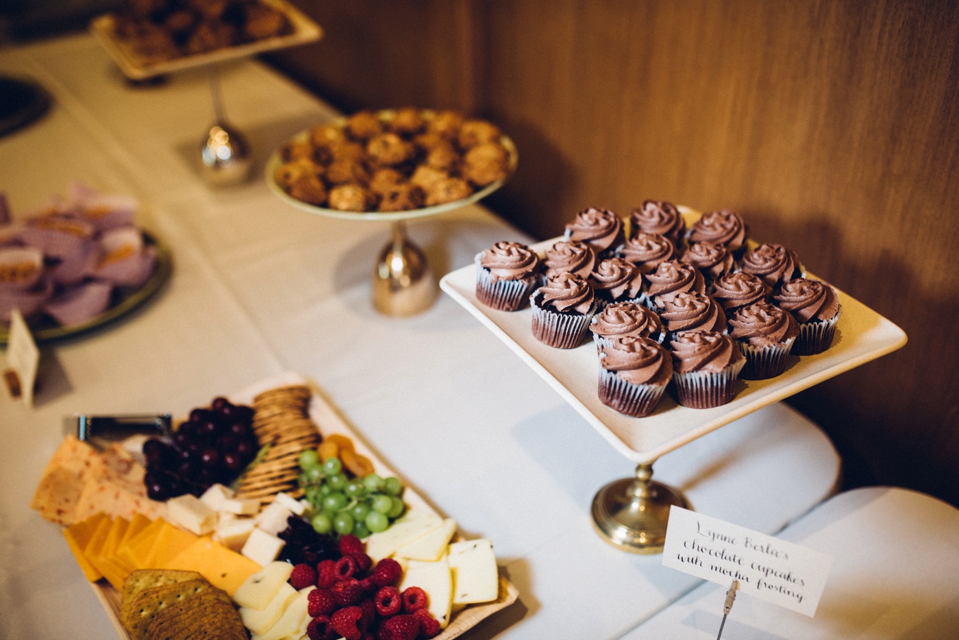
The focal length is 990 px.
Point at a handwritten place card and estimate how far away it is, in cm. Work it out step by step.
Position in the image: (745, 560)
Opposite edges: (666, 532), (824, 587)
Size in the image = √((824 - 666)² + (587 - 532)²) = 167 px
Real size ≈ 9.6 cm
Depth = focal length · real size / size in the image = 990 · 9.6 / 167 = 56.9 cm
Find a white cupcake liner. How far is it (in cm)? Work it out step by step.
Position in the image: (706, 387)
Opposite edges: (673, 395), (738, 376)
Size in the image = √((738 - 673)² + (395 - 376)²) = 68 px
Real size ≈ 4.1 cm
Depth = focal length · real size / size in the image = 990 · 4.1 / 68 = 59.7 cm
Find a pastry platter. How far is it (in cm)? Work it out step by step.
Position in the image: (669, 414)
Opposite edges: (439, 283), (896, 349)
Size in the image = √((896 - 439)² + (349 - 283)²) = 462 px
Real size ≈ 29.5 cm
Depth = focal length · real size / size in the image = 990 · 29.5 / 462 = 63.2 cm
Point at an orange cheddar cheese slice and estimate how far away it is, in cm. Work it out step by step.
Position in the image: (216, 564)
Opposite edges: (179, 554), (254, 573)
Size in the image = √((254 - 179)² + (573 - 554)²) = 77 px
Real size ≈ 5.3 cm
Depth = focal length · real size / size in the image = 990 · 5.3 / 77 = 68.1 cm
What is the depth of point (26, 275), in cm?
91.3
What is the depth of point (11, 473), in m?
0.801
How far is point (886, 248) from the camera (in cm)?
74.9
